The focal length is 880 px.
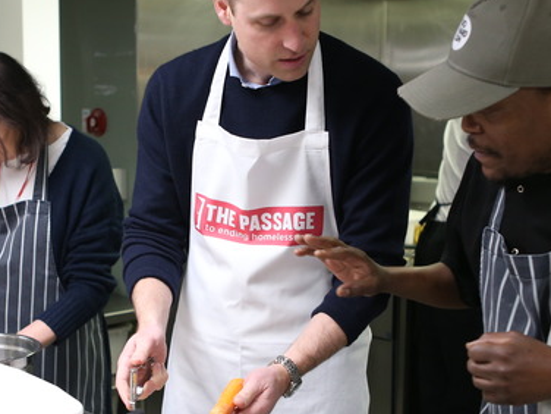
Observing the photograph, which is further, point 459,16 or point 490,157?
point 459,16

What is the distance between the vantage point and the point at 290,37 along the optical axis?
162 cm

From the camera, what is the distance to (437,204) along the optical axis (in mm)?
3245

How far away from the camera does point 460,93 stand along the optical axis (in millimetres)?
1342

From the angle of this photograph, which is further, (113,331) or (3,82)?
(113,331)

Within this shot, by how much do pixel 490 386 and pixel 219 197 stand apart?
78cm

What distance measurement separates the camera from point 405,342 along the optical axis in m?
3.46

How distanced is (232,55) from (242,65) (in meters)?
0.03

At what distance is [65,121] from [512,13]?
124 inches

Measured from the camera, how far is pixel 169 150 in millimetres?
1920

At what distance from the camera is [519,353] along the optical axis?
4.10 ft

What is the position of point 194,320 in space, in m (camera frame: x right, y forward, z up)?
(-0.18, 1.95, -0.25)

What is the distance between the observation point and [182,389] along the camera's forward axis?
1.98m

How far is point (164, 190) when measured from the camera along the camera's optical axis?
6.40 ft

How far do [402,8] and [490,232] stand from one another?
9.50ft

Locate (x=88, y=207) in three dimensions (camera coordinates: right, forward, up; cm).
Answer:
(-52, 241, 0)

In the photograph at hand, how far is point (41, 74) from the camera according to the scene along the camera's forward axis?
4.60m

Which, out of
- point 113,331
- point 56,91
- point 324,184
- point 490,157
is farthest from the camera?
point 56,91

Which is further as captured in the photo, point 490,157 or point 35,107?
point 35,107

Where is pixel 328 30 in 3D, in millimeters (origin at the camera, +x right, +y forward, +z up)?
(251, 4189, 835)

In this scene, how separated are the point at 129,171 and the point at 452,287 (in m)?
2.43

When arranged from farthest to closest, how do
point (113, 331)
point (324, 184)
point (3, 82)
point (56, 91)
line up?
1. point (56, 91)
2. point (113, 331)
3. point (3, 82)
4. point (324, 184)

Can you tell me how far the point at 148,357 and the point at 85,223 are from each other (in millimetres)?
883
